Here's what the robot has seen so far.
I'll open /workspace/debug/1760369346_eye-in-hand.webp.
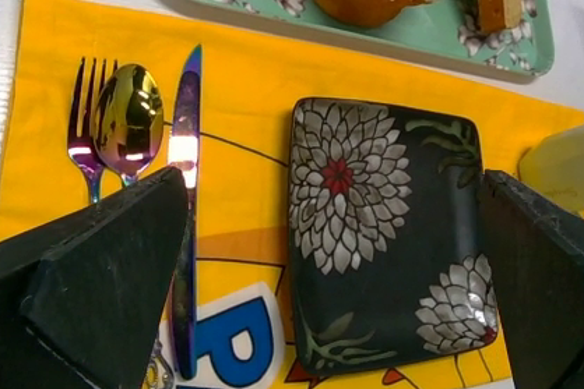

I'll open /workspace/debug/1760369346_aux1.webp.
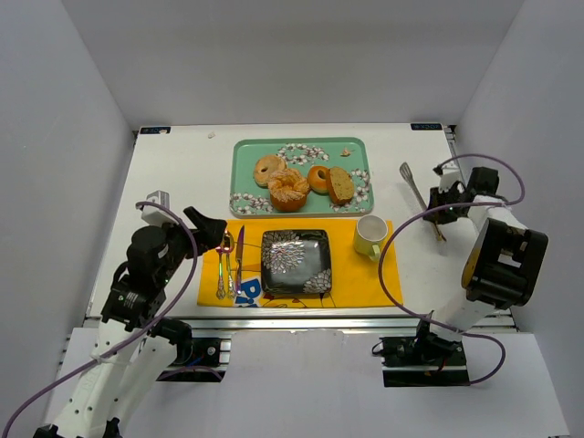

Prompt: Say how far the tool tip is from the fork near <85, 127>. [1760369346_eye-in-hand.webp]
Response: 0.234 meters in a straight line.

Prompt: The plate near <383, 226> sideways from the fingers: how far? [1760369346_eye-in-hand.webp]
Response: Best guess: 0.030 meters to the right.

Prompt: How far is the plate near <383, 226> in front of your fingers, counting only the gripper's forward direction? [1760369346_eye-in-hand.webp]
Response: About 0.127 meters.

